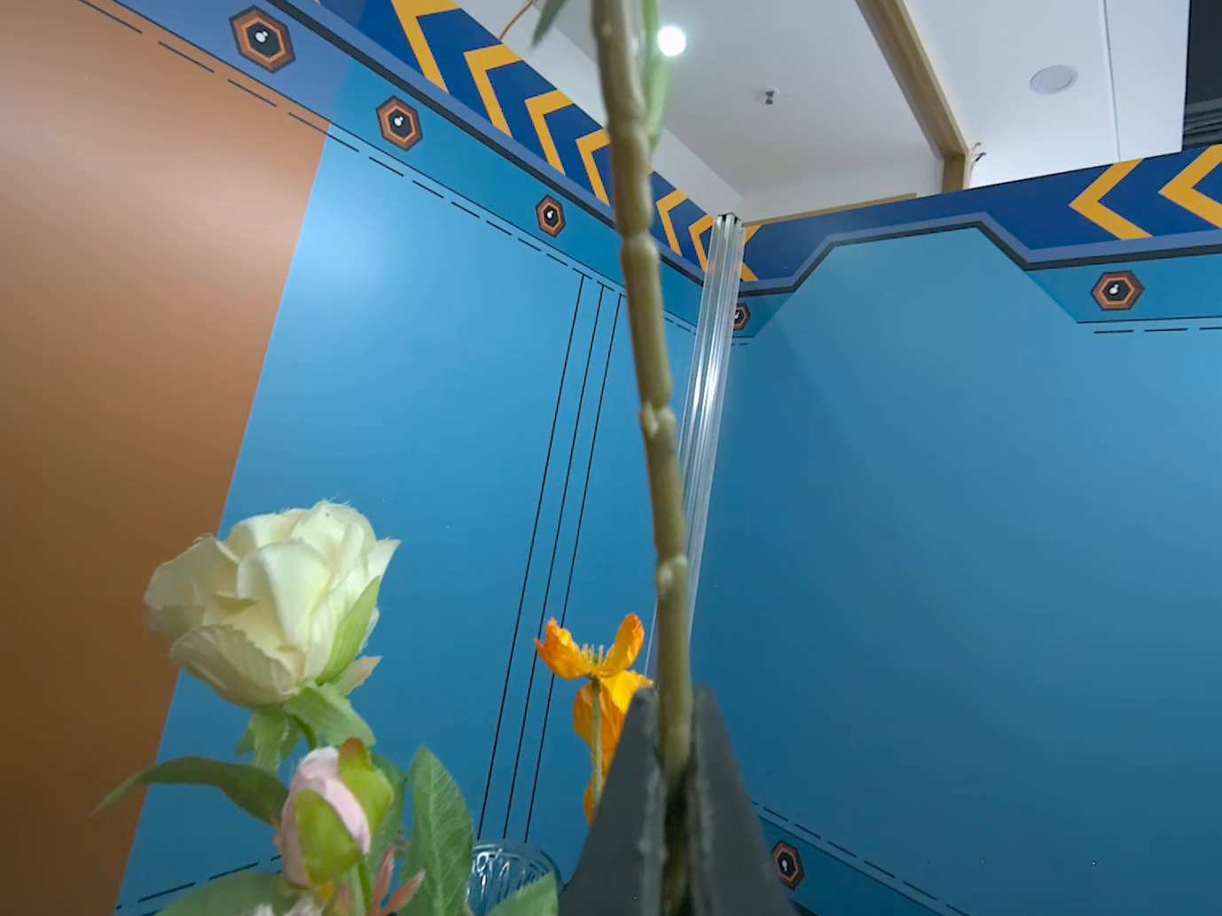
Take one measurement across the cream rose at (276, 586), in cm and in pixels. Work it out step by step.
True size ≈ 5.6 cm
Edges: (247, 519), (318, 683)
Apparent size = √((318 - 247)² + (683 - 519)²) = 179 px
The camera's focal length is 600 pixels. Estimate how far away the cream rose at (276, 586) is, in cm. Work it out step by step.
Distance from the camera = focal length · true size / apparent size = 600 · 5.6 / 179 = 18.8 cm
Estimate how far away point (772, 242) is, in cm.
96.5
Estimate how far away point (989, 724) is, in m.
0.643
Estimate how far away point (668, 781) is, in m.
0.078
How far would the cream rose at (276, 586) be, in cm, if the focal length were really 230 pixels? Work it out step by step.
Distance from the camera = focal length · true size / apparent size = 230 · 5.6 / 179 = 7.2 cm
